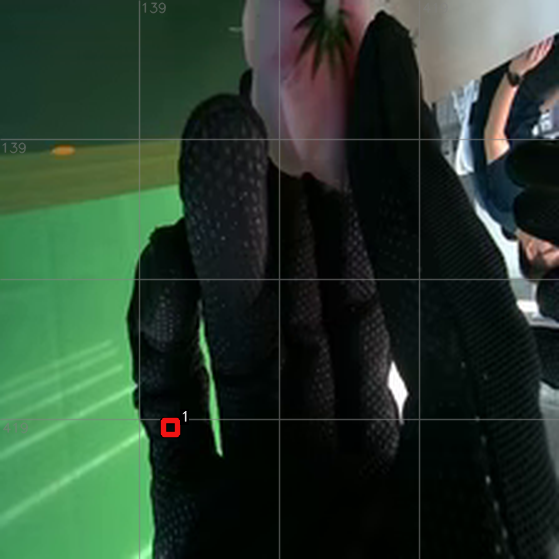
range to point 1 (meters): 0.09
